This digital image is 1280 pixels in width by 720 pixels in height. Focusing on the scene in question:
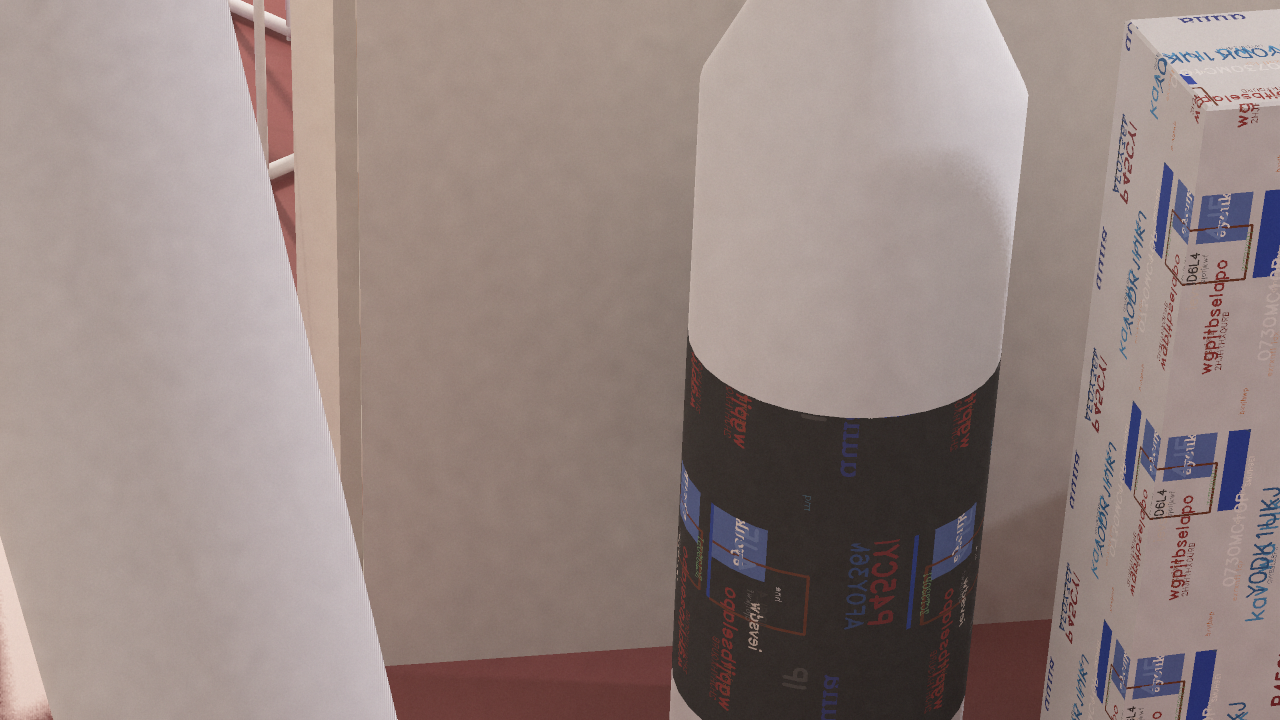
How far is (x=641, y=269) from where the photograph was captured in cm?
93.9

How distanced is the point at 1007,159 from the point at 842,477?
0.321 ft

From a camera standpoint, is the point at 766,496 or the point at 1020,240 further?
the point at 1020,240

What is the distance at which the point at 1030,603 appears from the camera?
40.45 inches

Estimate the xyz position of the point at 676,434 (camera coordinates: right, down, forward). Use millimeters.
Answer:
(11, 23, 971)

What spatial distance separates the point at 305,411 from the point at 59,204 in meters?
0.067

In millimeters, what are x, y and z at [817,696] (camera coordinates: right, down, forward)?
(50, 95, 885)

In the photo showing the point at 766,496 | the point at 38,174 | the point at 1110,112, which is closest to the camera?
the point at 38,174

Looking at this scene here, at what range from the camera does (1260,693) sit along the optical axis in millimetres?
825

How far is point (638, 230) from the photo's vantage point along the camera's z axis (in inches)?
36.71

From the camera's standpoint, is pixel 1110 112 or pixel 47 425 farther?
pixel 1110 112

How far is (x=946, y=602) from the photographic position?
885mm

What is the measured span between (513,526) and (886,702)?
0.485 ft

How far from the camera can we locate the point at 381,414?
3.116ft

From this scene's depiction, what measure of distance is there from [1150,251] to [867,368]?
0.094 metres

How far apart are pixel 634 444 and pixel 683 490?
0.079m

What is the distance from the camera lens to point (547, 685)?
0.991 meters

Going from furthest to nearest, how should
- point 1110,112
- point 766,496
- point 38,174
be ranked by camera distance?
point 1110,112 > point 766,496 > point 38,174

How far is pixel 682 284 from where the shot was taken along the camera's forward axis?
3.098 feet

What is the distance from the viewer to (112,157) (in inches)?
20.80

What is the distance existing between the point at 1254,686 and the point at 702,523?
161mm

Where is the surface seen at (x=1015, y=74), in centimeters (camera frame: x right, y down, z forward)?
(10.0, -7.6, 82.9)
